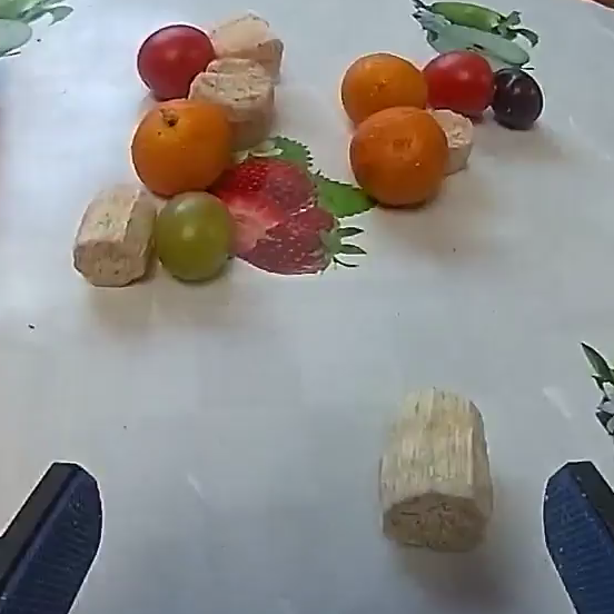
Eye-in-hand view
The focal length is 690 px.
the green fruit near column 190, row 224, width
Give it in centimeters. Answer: 2.4
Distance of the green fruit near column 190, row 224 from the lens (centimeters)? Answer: 20.9
